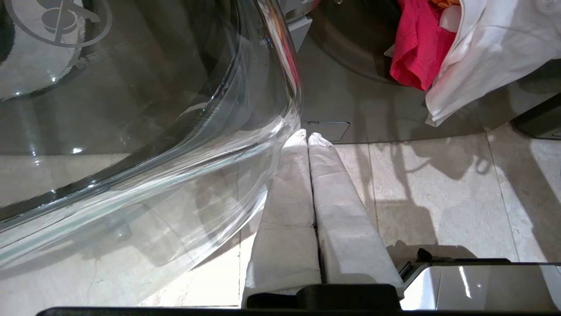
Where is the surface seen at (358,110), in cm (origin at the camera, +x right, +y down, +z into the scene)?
(14.9, -10.0, 55.1)

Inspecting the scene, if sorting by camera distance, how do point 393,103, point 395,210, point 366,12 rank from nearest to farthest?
point 366,12, point 393,103, point 395,210

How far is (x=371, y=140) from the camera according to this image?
66.5cm

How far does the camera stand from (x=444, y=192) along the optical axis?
716 mm

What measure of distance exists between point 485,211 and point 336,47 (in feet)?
1.97

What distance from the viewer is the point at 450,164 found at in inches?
29.15

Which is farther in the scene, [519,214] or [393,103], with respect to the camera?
[519,214]

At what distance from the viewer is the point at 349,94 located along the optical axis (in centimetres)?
50.8

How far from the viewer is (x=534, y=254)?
26.92 inches

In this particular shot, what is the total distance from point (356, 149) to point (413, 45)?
0.37m

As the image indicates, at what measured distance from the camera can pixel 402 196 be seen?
27.70 inches

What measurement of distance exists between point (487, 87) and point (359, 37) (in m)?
0.23

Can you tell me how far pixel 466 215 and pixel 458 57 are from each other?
451 millimetres

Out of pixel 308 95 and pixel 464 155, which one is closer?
pixel 308 95

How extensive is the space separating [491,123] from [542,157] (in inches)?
7.99

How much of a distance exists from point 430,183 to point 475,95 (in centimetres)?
31.7

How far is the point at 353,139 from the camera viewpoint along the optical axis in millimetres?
674

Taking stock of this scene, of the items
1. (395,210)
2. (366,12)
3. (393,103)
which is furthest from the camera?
(395,210)

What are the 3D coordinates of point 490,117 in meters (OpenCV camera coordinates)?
(0.506, -0.107, 0.683)

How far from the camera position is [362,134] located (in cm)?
64.6

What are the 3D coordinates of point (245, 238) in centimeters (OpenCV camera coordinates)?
(-8.1, 17.0, 63.8)

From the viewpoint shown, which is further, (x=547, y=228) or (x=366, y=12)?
(x=547, y=228)

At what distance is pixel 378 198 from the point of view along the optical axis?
0.70 m
